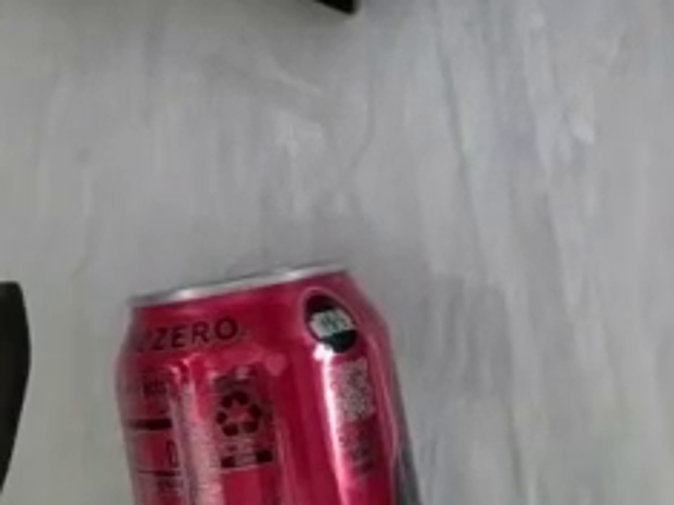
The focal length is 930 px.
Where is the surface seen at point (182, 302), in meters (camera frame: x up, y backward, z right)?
(-0.010, -0.194, -0.032)

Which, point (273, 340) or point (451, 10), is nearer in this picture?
point (273, 340)

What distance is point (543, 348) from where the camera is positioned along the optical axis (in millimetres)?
254

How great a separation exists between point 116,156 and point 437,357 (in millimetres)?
103

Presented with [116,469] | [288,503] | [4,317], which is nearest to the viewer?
[4,317]

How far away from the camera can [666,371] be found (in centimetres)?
25.4

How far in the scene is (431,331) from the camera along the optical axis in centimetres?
25.3

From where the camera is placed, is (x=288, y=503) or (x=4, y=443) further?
(x=288, y=503)

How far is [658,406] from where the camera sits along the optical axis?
25.4cm

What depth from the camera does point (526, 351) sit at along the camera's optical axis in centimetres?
25.4

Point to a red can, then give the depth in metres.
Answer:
[262, 500], 0.187 metres

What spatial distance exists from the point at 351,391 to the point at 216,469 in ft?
0.102

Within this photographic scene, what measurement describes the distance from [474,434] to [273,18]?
0.409 ft

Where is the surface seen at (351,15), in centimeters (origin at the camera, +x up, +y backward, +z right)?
(6.6, -25.5, 0.4)

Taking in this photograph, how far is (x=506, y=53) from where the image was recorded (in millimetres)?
256

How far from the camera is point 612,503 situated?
0.829 ft

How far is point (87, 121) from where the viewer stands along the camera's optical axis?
25.3 cm

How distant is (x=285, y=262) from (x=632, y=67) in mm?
108
